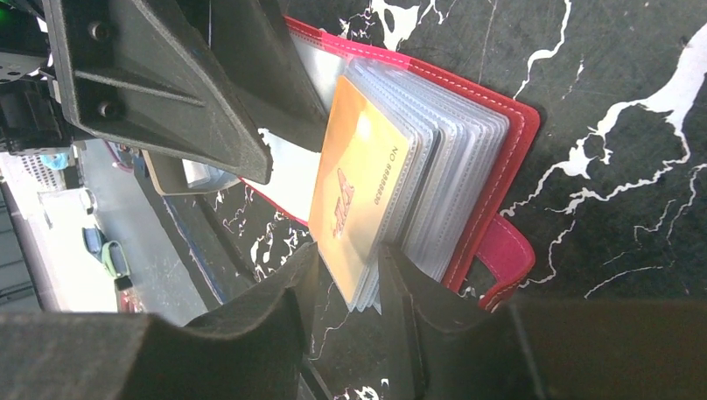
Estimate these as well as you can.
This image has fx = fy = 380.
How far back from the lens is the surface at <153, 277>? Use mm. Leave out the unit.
632
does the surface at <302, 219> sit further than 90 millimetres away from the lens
Yes.
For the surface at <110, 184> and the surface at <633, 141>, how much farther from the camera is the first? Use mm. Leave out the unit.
576
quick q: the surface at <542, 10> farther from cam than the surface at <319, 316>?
No.
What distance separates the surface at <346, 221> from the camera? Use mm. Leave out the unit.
151
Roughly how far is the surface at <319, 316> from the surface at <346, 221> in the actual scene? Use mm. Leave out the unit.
138
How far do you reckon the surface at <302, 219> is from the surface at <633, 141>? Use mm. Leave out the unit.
165
